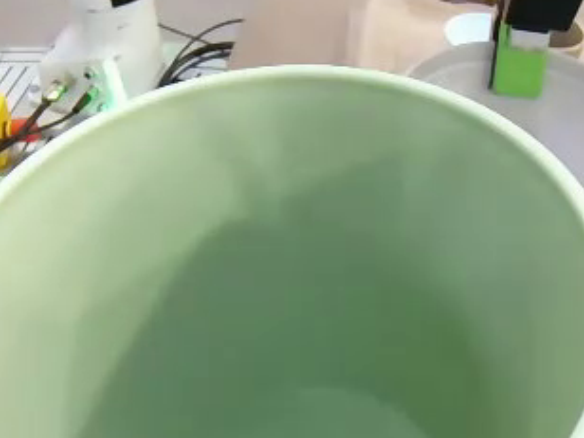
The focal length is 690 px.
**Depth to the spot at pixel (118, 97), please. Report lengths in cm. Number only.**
93.5

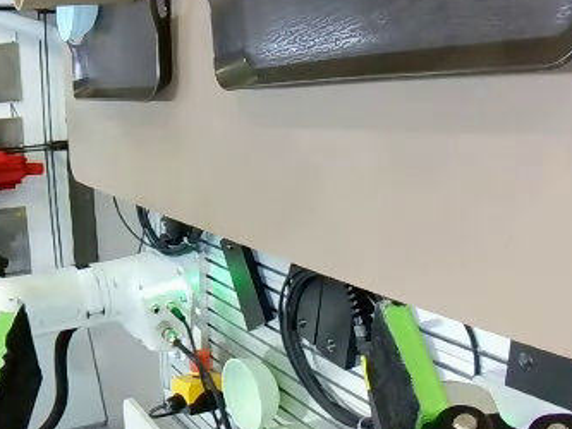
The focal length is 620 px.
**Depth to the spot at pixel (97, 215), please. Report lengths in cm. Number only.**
403.1

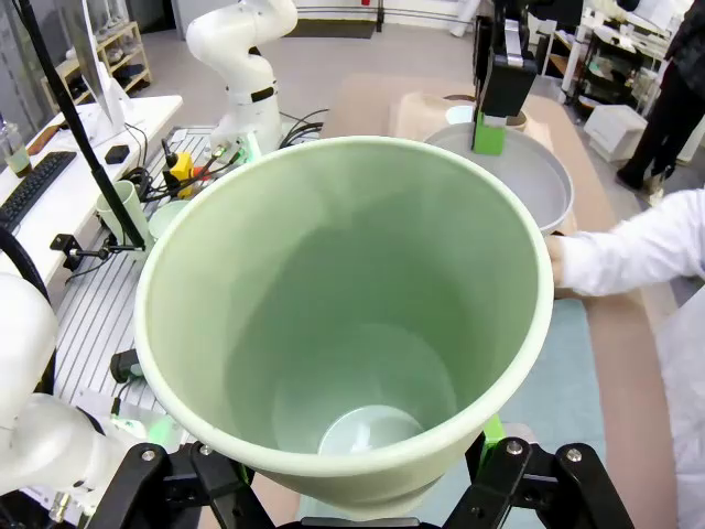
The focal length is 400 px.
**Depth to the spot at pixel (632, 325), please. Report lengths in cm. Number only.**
50.6

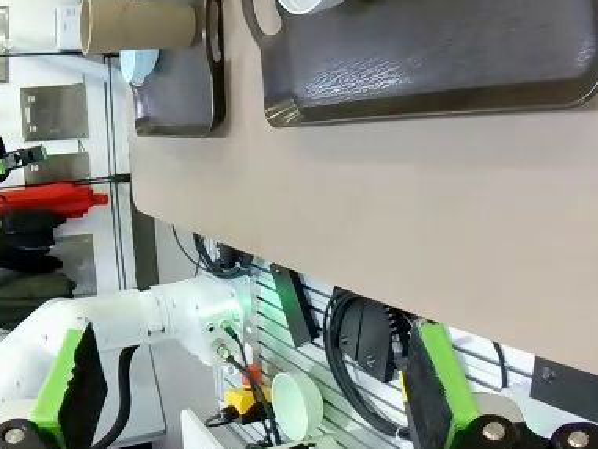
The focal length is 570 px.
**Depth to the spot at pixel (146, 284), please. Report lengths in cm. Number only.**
441.6

